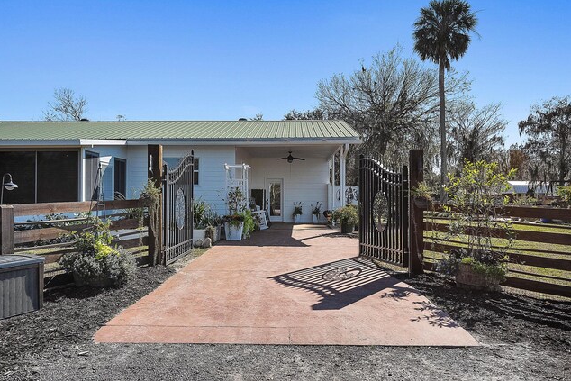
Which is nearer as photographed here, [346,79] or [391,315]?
[391,315]

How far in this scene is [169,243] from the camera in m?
7.43

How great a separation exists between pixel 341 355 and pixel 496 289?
9.97 feet

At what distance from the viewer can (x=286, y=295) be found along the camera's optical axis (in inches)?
208

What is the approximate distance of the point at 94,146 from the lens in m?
11.8

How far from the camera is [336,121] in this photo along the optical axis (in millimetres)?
16857

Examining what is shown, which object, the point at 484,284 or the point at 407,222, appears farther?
the point at 407,222

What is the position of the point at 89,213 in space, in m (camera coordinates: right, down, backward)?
(-2.95, 0.35, -5.59)

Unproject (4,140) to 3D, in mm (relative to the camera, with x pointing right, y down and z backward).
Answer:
(-8526, -1500, -11216)

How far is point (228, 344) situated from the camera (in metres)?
3.55

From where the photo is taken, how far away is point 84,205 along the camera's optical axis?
5679mm

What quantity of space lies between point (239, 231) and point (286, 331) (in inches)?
292

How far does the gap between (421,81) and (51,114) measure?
3277cm

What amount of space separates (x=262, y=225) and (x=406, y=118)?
1657 cm

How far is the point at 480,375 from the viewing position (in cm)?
292

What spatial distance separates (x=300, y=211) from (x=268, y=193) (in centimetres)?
174

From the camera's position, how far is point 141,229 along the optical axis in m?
6.52

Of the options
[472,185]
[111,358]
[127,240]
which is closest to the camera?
[111,358]

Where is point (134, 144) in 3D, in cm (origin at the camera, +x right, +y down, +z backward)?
(-518, -158, -1273)

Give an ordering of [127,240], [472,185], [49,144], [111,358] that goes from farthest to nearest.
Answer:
[49,144] → [127,240] → [472,185] → [111,358]

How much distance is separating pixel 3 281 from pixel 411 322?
14.8 feet

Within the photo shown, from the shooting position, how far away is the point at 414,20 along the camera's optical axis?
79.1ft

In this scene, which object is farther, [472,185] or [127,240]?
[127,240]
